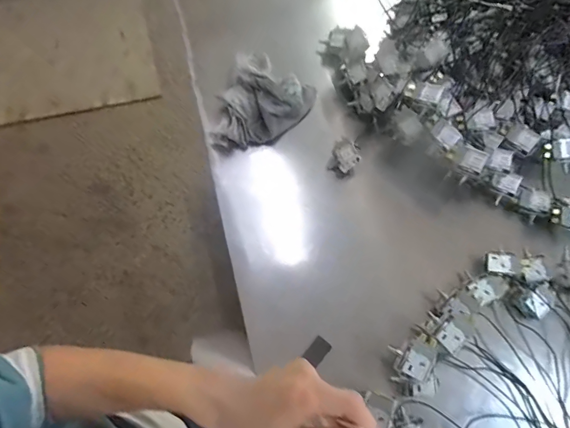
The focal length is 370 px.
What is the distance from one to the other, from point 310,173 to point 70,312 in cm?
101.4

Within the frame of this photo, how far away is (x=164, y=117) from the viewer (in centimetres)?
154.3

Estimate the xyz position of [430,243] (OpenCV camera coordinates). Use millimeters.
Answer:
(253, 51, 640)

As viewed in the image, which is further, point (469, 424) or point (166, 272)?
point (166, 272)

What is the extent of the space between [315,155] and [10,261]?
1.195 m

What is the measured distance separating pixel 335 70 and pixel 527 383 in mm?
607

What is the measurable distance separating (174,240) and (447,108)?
1.053 meters

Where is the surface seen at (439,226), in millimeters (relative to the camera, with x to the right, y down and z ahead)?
(271, 22, 647)

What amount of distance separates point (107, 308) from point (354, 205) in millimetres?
977

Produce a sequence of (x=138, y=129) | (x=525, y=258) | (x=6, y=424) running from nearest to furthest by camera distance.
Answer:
1. (x=6, y=424)
2. (x=525, y=258)
3. (x=138, y=129)

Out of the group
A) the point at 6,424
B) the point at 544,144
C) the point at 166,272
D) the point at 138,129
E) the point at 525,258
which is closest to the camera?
the point at 6,424

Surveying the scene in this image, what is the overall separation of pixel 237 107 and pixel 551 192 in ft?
1.796

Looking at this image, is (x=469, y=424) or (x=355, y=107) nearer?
(x=469, y=424)

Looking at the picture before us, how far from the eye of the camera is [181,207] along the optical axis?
1.401m

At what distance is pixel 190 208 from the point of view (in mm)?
1399

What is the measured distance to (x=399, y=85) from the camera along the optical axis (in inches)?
25.01

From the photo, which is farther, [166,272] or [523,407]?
[166,272]

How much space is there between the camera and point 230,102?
661 millimetres

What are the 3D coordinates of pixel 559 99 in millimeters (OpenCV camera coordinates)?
(498, -208, 670)

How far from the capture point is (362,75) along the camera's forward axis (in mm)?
660

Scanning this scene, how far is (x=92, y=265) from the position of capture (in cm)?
127.7

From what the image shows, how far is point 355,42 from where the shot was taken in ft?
2.144

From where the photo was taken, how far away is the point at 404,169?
68.1 centimetres
